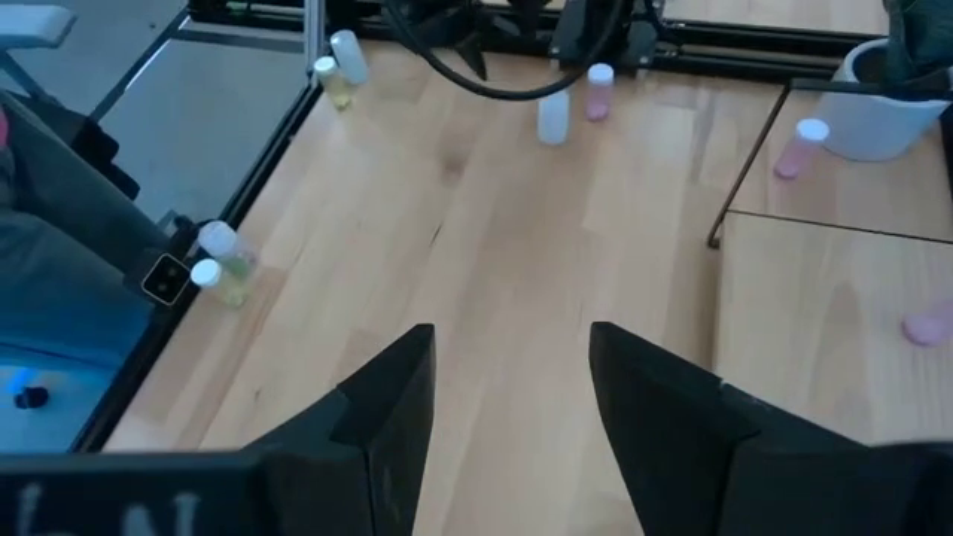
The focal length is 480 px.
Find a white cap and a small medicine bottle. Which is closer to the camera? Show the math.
White cap: at (216, 235), depth ~ 47.8 cm
Small medicine bottle: at (329, 75), depth ~ 59.3 cm
Comparison: 47.8 < 59.3
Closer to the camera: white cap
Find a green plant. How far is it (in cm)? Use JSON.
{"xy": [918, 30], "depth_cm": 39.5}
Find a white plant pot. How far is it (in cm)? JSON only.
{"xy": [879, 124], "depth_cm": 45.5}
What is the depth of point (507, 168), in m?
0.552
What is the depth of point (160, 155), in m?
1.789
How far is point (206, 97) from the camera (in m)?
1.919
